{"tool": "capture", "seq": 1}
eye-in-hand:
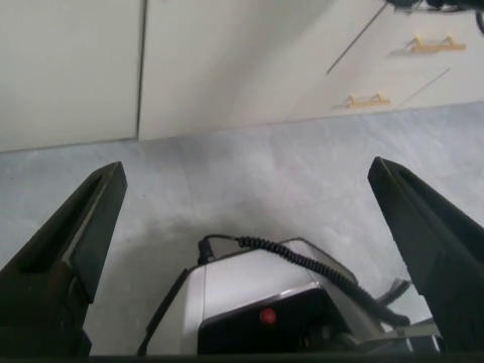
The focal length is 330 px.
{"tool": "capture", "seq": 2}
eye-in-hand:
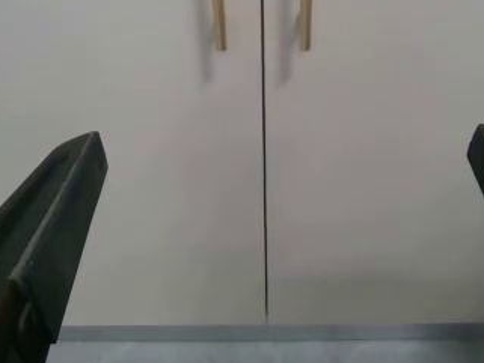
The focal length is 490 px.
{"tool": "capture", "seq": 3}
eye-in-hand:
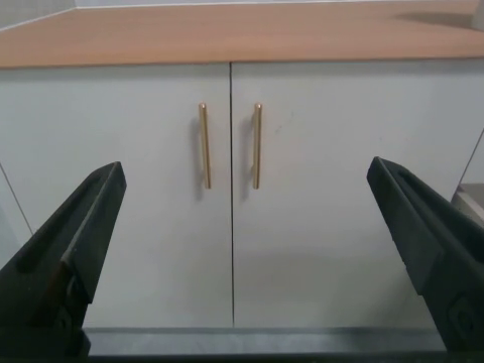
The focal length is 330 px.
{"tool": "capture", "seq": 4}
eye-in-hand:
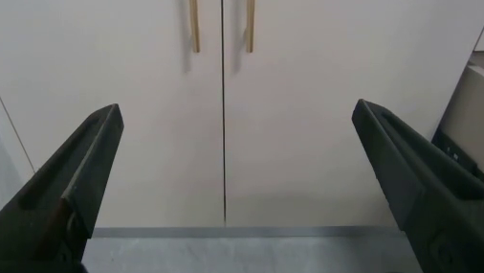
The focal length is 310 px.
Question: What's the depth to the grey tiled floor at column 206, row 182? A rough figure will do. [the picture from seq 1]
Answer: 0.91 meters

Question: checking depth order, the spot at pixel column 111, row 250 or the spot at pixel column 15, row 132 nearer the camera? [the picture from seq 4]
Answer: the spot at pixel column 15, row 132

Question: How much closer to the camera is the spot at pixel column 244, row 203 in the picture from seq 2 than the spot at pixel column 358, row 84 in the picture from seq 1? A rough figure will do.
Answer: 0.26 meters

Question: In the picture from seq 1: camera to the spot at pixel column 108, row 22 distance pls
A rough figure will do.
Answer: 0.47 meters

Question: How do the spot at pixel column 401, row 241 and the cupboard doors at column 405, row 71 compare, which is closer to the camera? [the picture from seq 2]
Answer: the cupboard doors at column 405, row 71

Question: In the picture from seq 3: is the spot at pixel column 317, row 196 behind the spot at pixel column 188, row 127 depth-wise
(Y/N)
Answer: Y

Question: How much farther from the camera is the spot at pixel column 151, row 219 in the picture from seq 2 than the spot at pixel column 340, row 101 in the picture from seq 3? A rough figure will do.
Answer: 0.14 meters

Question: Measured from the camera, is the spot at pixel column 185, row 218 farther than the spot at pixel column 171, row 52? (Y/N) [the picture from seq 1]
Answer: Y

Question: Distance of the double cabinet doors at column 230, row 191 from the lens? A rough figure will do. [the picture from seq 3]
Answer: 0.61 meters

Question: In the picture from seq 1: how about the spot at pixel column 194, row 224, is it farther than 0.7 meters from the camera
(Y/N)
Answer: Y

